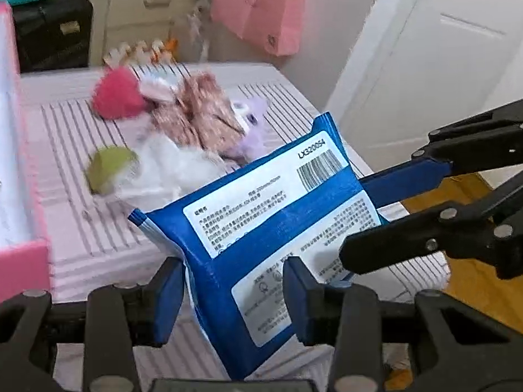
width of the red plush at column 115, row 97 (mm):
50
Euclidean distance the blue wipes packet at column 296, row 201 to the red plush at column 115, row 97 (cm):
27.8
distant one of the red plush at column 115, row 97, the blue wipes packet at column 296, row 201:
red plush
